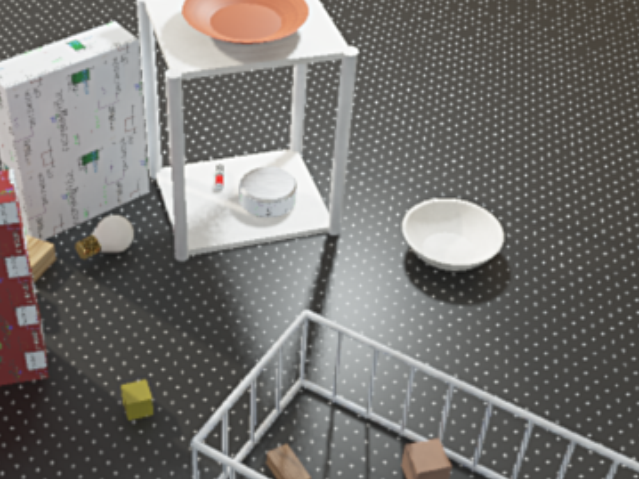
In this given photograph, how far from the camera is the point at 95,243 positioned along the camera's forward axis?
4.545ft

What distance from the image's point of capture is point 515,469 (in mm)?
1140

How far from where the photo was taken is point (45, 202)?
1.40 m

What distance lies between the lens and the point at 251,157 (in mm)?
1589

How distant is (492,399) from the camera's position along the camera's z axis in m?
1.09

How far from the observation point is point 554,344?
1.34m

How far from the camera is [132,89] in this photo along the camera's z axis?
4.580 ft

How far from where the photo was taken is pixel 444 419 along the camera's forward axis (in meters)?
1.16
